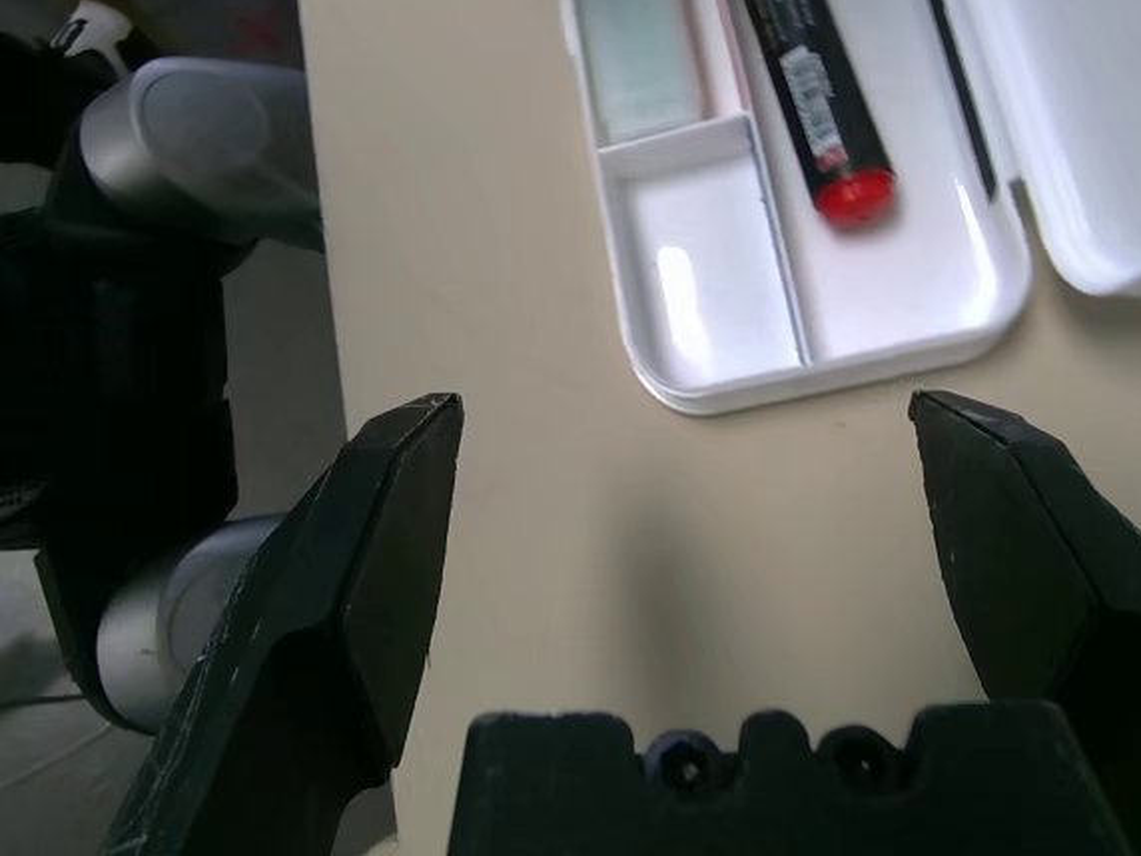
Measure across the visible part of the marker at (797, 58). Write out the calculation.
Actual size ≈ 1.7 cm
Edges: (768, 69), (840, 43)
Apparent size = sqrt((840 - 768)^2 + (69 - 43)^2) = 77 px
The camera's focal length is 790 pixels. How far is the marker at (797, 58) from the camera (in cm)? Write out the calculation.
Depth = focal length * actual size / apparent size = 790 * 1.7 / 77 = 17.4 cm
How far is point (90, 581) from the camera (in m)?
0.33
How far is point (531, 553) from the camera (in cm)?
18.0
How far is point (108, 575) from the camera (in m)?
0.33
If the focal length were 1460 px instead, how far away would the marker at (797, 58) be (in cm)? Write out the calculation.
Depth = focal length * actual size / apparent size = 1460 * 1.7 / 77 = 32.2 cm
